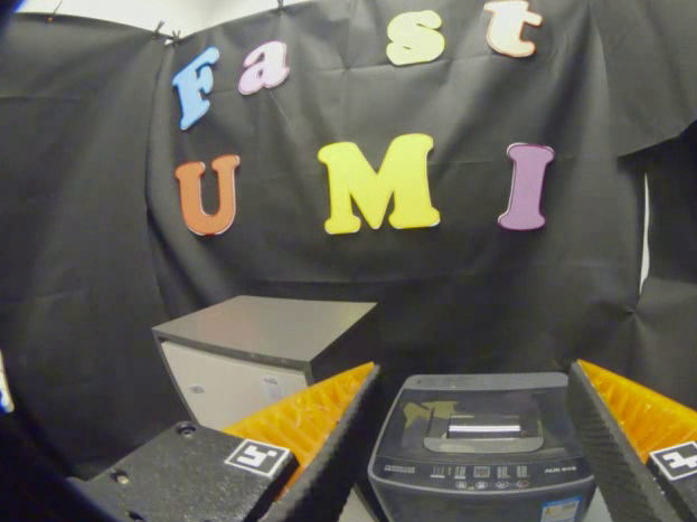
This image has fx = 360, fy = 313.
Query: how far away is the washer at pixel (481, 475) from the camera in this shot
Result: It's about 456 mm away.
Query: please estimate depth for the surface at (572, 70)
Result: Maybe 797 mm.
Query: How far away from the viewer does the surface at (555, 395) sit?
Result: It's 580 mm away.
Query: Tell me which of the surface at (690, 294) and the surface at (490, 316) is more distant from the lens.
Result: The farther one is the surface at (490, 316).
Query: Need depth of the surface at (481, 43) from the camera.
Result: I'd estimate 890 mm.
